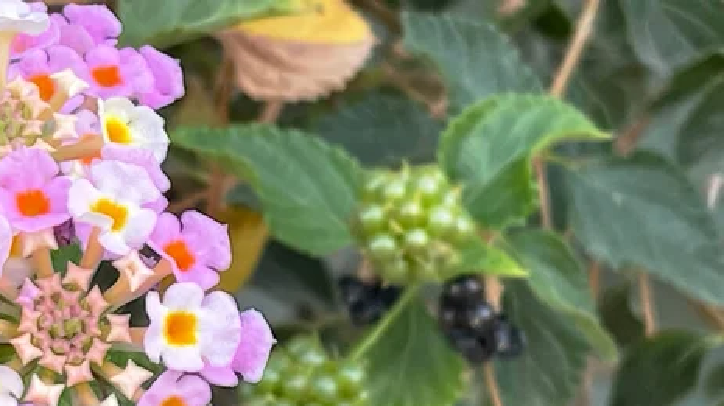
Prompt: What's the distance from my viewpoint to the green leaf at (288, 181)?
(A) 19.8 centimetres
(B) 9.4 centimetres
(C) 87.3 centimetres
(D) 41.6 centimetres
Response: A

